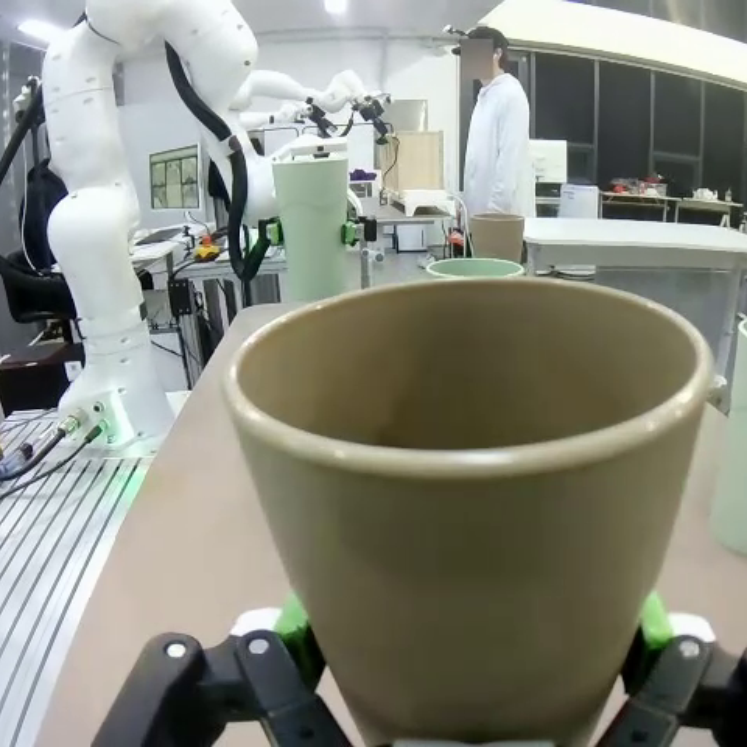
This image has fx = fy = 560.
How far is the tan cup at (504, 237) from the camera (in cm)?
88.8
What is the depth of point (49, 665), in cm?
40.1
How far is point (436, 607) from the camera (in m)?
0.066
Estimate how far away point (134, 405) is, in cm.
78.0
